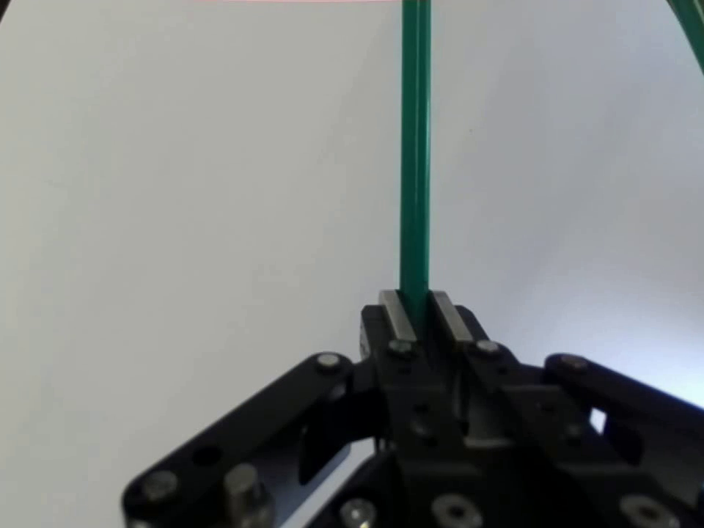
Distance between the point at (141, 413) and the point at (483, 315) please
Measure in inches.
Straight line: 12 in.

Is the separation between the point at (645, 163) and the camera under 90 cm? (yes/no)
Yes

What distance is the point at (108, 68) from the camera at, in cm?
Its depth is about 26 cm.

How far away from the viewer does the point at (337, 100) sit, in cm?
It's roughly 33 cm from the lens.

